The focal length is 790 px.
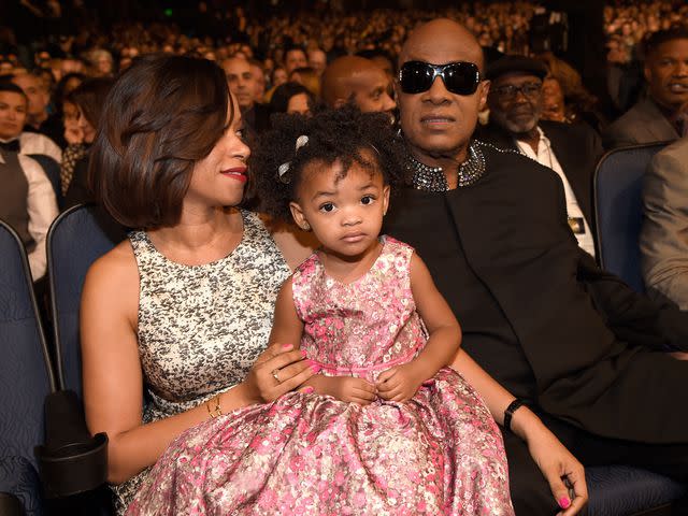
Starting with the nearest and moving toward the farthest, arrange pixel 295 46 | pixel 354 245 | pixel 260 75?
pixel 354 245, pixel 260 75, pixel 295 46

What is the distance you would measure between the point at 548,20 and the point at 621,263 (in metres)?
7.11

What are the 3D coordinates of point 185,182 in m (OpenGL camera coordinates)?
(-0.43, 0.21, -2.13)

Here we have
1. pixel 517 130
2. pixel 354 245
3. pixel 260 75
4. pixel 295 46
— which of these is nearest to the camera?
pixel 354 245

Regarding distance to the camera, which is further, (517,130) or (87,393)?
(517,130)

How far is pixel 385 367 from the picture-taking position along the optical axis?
204 centimetres

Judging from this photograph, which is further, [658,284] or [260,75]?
[260,75]

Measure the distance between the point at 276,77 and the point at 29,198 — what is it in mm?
5198

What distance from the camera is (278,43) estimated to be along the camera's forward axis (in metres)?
16.2

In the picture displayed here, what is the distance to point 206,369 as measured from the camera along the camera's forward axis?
2146 millimetres

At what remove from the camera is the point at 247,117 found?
5.63 m

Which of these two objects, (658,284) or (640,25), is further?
(640,25)

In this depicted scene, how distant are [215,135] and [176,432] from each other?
0.79m

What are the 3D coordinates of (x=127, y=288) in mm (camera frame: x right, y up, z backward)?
(-588, -83, -2133)

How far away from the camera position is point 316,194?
6.65ft

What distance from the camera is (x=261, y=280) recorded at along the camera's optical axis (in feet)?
7.52

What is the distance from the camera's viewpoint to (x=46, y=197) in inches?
172

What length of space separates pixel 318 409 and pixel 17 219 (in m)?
3.06

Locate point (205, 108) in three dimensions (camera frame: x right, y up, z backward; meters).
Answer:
(-0.37, 0.40, -2.10)

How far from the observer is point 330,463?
1.70 m

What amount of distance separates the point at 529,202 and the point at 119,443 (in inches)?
58.9

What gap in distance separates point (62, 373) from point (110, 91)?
0.84 metres

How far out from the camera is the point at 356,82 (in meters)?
5.04
